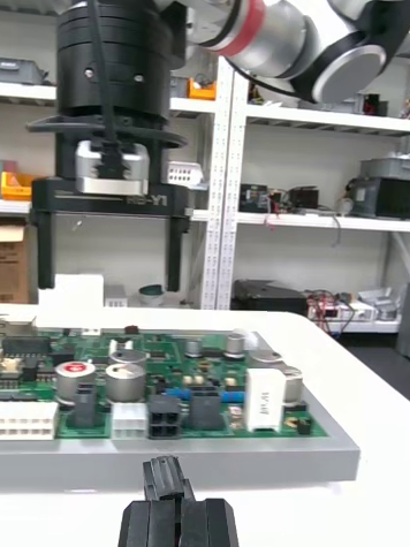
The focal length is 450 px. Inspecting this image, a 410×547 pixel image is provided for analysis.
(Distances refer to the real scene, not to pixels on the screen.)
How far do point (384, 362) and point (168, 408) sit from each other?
2.671 m

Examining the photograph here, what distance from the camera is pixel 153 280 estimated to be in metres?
2.879

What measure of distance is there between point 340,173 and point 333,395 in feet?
8.834

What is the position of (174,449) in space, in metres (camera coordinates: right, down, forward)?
(-0.012, 0.069, 0.172)

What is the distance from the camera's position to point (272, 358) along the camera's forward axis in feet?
0.773

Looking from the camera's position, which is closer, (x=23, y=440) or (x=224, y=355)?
(x=23, y=440)

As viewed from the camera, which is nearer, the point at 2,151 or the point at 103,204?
the point at 103,204

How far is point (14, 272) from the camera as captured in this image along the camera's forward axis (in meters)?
2.440

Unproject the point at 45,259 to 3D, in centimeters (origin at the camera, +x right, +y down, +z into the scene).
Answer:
(-12.3, -1.0, 34.5)

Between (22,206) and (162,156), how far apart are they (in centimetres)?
220.0

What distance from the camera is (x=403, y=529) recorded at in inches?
13.80

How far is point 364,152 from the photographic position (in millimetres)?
3055

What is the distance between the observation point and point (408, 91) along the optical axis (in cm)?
294.2

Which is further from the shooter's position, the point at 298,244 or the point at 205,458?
the point at 298,244

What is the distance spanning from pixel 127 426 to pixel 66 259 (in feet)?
8.869

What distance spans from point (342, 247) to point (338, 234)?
9.5cm

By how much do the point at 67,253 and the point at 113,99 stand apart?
255.5 cm

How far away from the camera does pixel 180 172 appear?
244.0 cm

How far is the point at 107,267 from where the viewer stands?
9.205 ft

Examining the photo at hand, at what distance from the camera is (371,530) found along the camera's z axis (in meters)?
0.345

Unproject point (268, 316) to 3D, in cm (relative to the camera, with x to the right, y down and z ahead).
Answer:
(13.6, 9.3, 97.1)

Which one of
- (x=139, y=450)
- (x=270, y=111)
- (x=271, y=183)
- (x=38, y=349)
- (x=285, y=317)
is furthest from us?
(x=271, y=183)

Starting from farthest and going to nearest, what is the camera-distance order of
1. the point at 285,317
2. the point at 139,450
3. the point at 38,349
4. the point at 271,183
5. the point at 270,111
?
the point at 271,183, the point at 270,111, the point at 285,317, the point at 38,349, the point at 139,450
